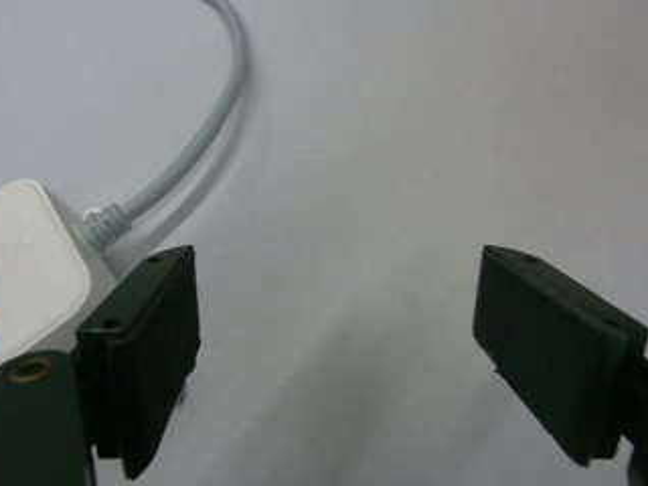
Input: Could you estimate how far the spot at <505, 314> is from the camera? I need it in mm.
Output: 89 millimeters
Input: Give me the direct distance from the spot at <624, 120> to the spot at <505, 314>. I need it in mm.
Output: 140 millimeters
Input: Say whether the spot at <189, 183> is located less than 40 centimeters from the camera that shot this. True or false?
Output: true
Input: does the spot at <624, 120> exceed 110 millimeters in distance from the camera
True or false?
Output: true
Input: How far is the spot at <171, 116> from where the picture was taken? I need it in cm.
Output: 21.0 centimeters
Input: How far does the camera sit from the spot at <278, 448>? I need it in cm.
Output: 13.4 centimeters
